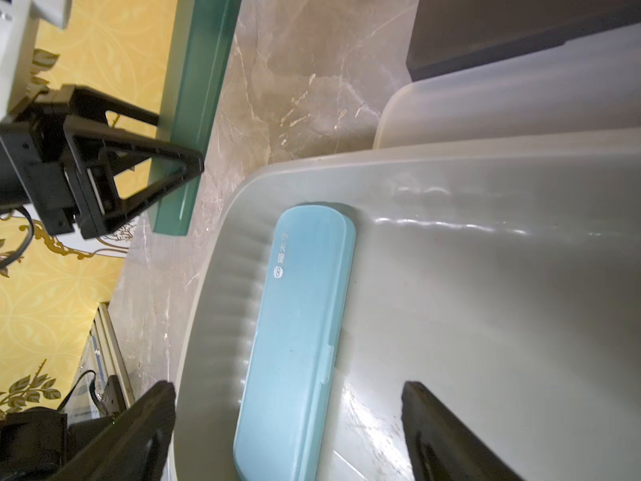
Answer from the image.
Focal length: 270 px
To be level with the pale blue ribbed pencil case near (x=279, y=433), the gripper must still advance 6.3 cm.
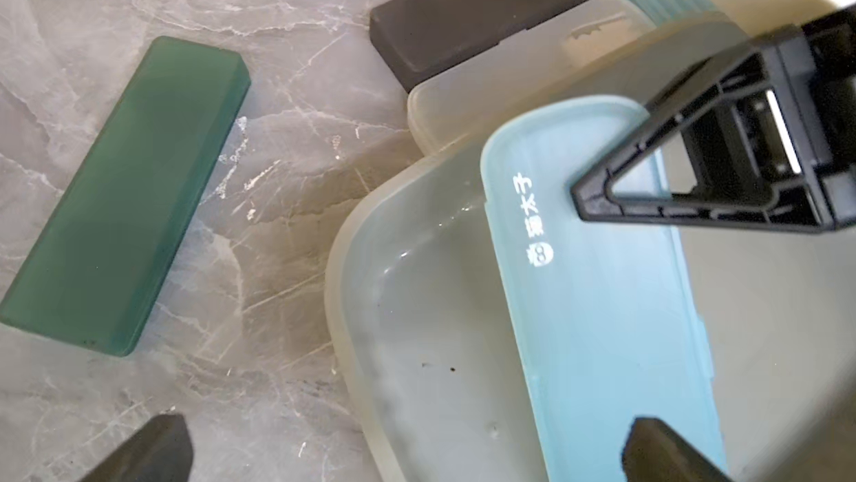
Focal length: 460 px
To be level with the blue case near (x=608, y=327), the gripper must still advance 9.1 cm.
